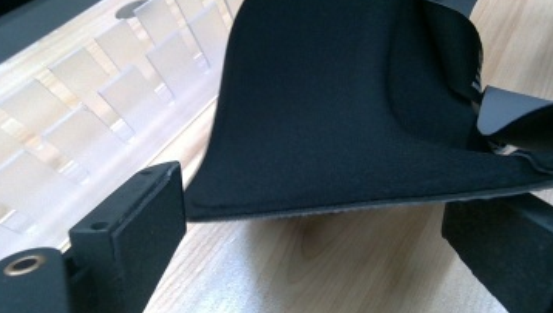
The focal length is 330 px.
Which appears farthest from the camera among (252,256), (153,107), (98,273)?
(153,107)

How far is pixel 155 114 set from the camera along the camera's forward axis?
236 millimetres

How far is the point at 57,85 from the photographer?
0.783ft

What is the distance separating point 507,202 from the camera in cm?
7.4

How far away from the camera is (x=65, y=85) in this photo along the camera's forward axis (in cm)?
24.1

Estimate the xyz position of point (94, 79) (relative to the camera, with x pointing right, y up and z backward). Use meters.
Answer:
(-0.138, 0.059, -0.257)

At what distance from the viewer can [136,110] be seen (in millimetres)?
224

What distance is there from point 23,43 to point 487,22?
6.019ft

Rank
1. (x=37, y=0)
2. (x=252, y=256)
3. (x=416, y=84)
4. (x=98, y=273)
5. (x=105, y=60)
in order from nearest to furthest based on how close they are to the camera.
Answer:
(x=98, y=273) → (x=416, y=84) → (x=252, y=256) → (x=105, y=60) → (x=37, y=0)

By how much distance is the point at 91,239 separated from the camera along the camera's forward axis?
64 millimetres

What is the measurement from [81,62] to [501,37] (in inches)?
12.48

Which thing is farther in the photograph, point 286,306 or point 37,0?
point 37,0

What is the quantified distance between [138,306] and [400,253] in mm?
135

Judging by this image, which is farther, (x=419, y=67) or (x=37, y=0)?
(x=37, y=0)

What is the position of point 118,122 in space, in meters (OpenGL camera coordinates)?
(-0.102, 0.022, -0.216)

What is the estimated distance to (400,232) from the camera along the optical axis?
175mm

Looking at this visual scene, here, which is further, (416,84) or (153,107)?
(153,107)

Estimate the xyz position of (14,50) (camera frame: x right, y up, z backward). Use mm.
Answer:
(-1147, 467, -1480)

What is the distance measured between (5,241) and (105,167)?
6.6cm

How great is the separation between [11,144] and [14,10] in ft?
5.591

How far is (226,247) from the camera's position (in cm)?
19.2

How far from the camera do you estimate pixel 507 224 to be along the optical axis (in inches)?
2.89

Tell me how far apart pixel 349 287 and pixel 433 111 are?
3.79 inches
